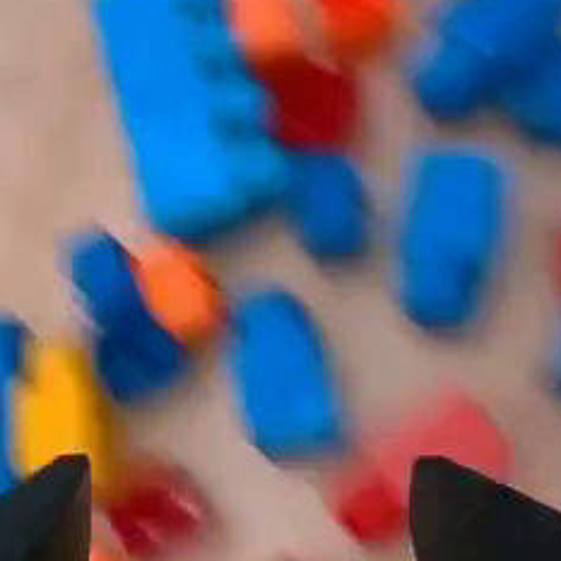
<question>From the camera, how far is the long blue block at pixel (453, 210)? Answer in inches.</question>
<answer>10.3 in</answer>
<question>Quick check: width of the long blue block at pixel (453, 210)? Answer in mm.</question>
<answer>31 mm</answer>
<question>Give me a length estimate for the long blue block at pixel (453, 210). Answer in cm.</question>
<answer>6.2 cm</answer>
